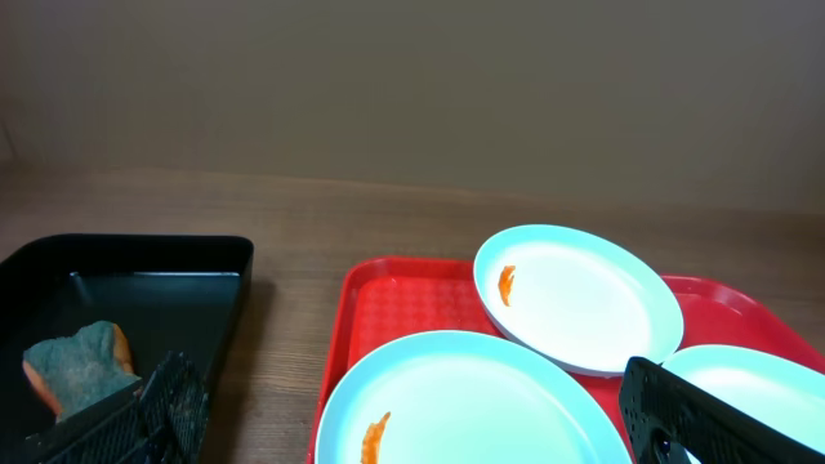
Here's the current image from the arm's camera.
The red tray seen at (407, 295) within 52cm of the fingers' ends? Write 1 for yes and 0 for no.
1
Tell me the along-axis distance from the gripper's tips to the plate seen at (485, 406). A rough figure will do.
14cm
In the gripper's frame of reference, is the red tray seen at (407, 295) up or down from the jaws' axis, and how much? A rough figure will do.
down by 15cm
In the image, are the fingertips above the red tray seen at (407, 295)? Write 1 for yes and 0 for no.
0
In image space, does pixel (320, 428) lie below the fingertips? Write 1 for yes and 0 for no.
1
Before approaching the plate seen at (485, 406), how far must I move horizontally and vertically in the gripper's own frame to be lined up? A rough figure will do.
right by 5cm; down by 16cm
